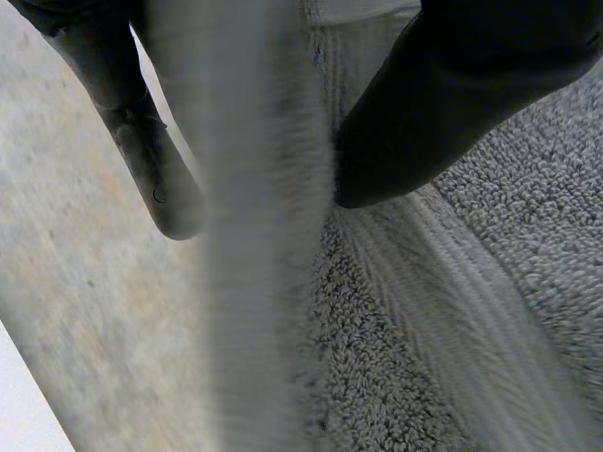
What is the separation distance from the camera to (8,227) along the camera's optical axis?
0.565 m

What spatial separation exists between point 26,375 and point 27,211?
0.232 meters

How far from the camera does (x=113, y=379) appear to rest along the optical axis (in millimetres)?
553

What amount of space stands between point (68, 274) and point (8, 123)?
25.2 cm

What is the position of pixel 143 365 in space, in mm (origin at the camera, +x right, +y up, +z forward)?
(-229, -203, 564)

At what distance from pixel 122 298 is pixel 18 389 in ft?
0.559

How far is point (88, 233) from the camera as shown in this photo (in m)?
0.585

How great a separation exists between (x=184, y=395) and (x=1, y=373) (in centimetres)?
24.2

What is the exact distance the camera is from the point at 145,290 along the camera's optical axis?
58.5cm

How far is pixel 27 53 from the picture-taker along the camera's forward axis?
2.029 feet

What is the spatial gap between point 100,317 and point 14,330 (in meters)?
0.113

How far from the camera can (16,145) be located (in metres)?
0.589

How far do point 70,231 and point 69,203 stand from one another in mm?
42

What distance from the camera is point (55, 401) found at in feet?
1.754

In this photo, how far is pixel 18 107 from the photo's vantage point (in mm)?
600

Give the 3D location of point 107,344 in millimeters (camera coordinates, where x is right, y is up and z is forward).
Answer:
(-280, -171, 560)

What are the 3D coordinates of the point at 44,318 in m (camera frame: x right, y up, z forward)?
(-0.365, -0.132, 0.551)

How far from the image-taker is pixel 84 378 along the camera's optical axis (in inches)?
21.51
